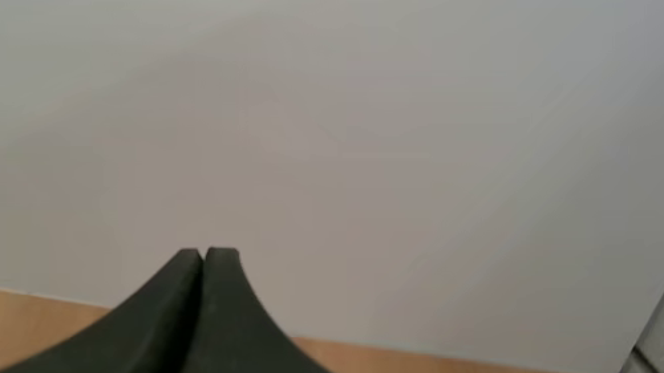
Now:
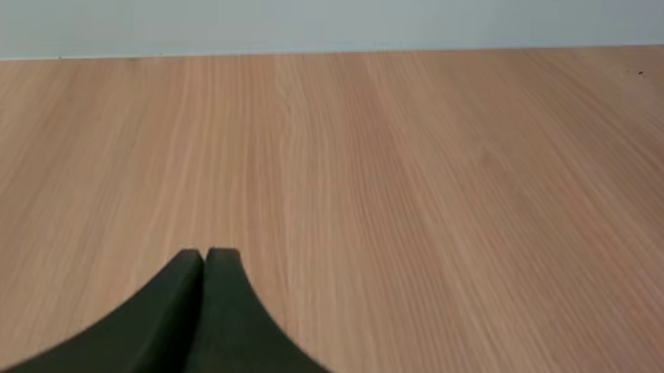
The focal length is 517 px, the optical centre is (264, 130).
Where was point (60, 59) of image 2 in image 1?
[30, 294]
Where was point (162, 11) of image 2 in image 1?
[137, 272]
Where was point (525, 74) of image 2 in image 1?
out of view
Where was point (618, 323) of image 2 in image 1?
out of view
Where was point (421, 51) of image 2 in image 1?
[369, 346]
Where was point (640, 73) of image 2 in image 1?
out of view
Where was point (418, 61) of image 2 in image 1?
[365, 362]
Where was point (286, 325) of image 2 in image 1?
out of view
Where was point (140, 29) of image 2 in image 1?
[112, 282]
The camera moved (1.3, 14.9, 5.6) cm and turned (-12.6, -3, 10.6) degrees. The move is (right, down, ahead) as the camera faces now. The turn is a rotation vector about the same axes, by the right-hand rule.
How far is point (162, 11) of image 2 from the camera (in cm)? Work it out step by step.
In image 1: (137, 272)
Lens distortion: small
With the camera's turn undone = (137, 272) rotated by (12.6, 3, -10.6) degrees = (186, 172)
Disparity in y = 172 - 11 = 161 px
Pixels from centre = 172 - 130 = 42 px
Depth = (focal length × move down - pixels from centre × move ahead) / disparity = (517 × 14.9 - 42 × 5.6) / 161 = (7703.3 - 235.2) / 161 = 7468.1 / 161 = 46.4 cm
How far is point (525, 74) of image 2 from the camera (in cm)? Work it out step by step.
In image 1: out of view, so can't triangulate
Depth ≈ 44.0 cm
